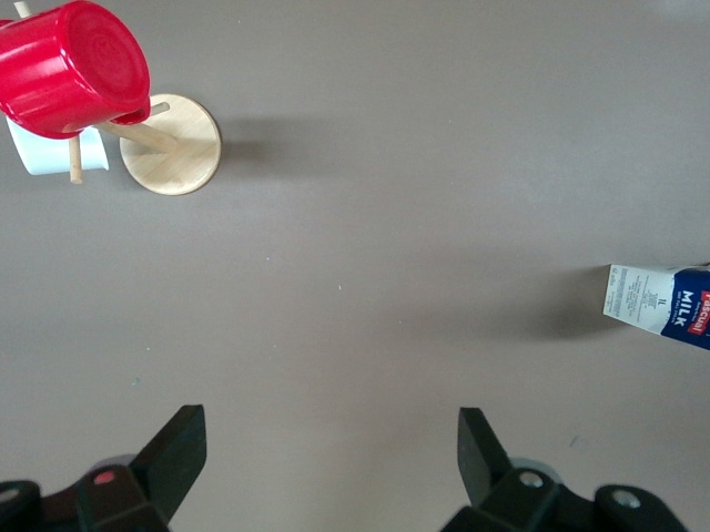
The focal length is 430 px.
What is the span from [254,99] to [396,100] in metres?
0.182

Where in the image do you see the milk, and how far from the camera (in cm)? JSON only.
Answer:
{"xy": [662, 306], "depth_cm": 48.6}

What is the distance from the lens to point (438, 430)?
0.612 m

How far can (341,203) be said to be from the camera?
567 millimetres

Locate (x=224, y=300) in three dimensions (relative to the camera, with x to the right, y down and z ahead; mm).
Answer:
(-181, 41, 581)

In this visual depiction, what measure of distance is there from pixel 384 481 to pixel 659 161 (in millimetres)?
583

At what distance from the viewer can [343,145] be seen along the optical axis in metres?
0.557

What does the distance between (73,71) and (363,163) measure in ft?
1.165

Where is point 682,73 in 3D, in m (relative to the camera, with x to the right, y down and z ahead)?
(0.421, -0.256, 0.555)

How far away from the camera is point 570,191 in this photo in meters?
0.571

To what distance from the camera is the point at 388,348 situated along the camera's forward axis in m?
0.594

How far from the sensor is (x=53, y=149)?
1.257 feet

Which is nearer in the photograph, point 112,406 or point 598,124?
point 598,124

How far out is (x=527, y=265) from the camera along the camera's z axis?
1.912 ft

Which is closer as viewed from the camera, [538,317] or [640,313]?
[640,313]

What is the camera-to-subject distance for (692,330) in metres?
0.448

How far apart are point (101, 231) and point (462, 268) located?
48.3cm
